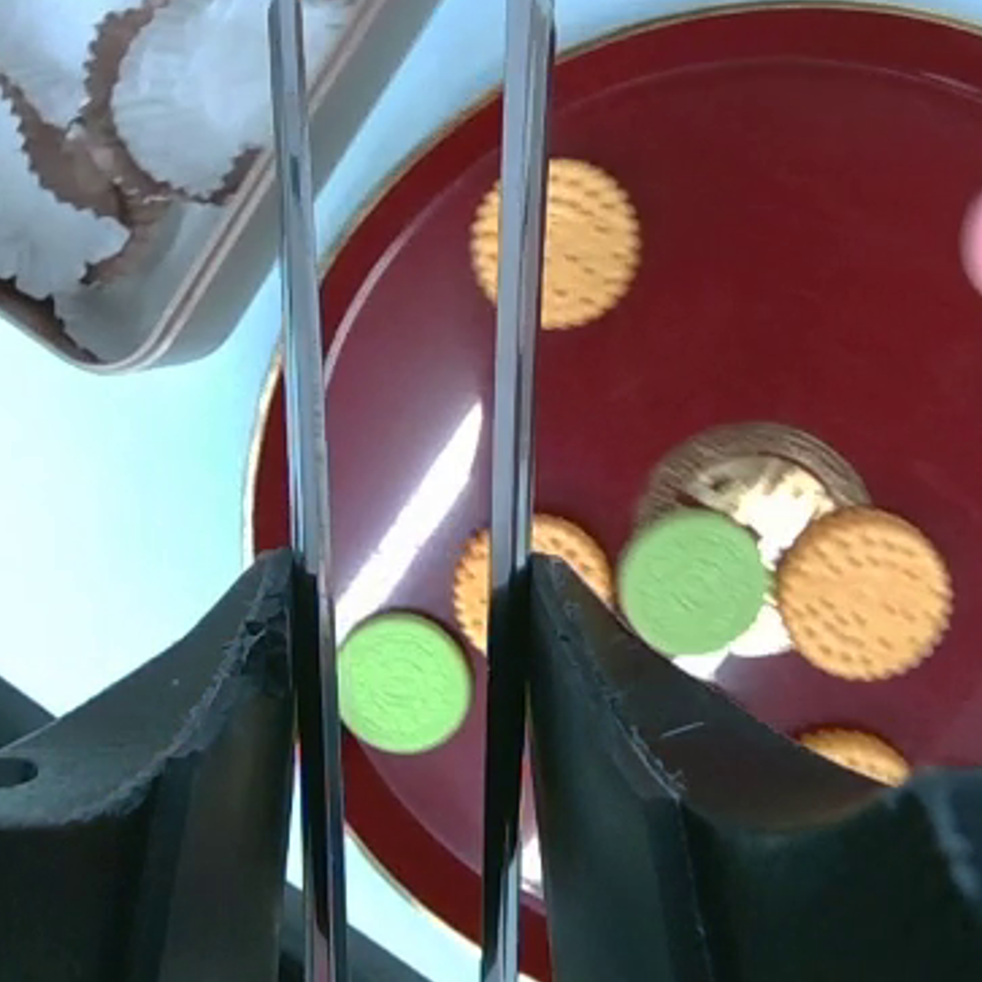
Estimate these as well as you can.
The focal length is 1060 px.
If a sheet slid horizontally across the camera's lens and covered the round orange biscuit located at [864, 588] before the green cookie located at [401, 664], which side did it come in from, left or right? right
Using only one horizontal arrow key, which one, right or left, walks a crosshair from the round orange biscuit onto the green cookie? left
